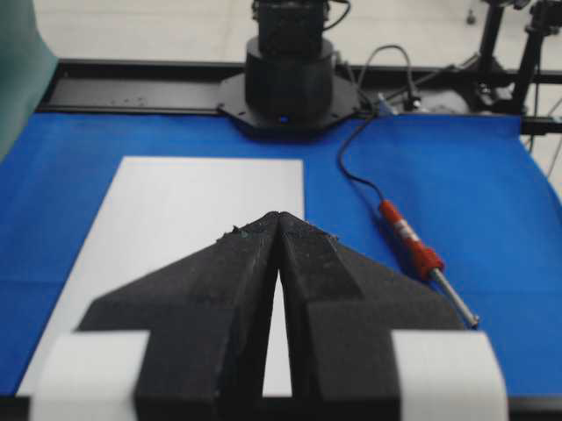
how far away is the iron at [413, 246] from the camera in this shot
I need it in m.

0.458 metres.

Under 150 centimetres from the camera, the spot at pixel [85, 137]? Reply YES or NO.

YES.

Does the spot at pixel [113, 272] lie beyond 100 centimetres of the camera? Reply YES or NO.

NO.

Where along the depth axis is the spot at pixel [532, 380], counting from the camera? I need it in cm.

37.6 centimetres.

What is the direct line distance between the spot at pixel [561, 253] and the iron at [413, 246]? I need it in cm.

13.6 centimetres.

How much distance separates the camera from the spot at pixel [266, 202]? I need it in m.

0.538 metres.

